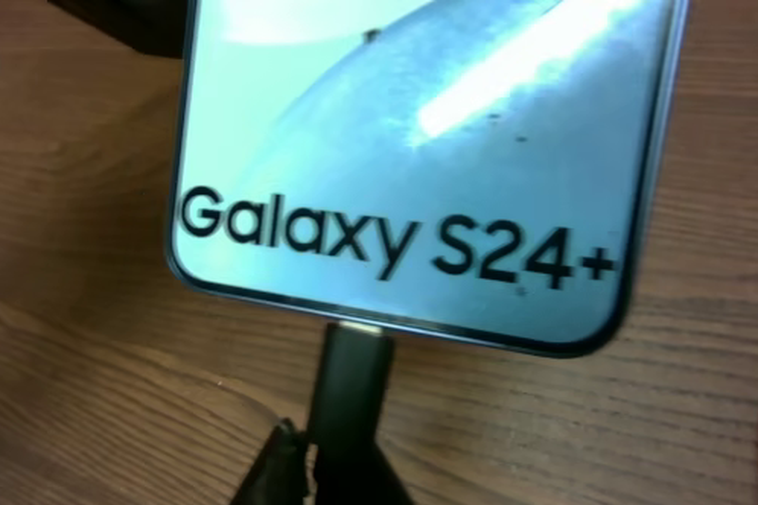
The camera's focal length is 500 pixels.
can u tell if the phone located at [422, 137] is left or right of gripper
right
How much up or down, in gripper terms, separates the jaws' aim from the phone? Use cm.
up 6
